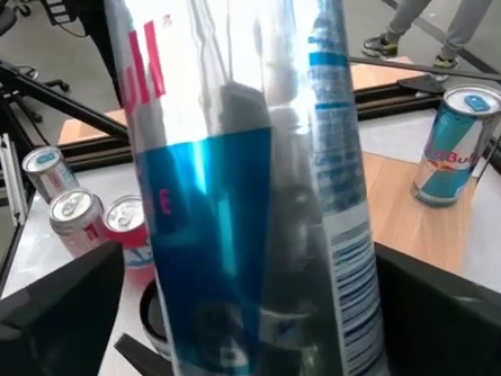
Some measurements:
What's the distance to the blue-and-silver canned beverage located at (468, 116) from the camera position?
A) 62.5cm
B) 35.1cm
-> B
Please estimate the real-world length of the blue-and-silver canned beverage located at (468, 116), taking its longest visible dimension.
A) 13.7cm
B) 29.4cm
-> A
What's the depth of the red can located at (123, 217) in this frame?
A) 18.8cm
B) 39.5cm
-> B
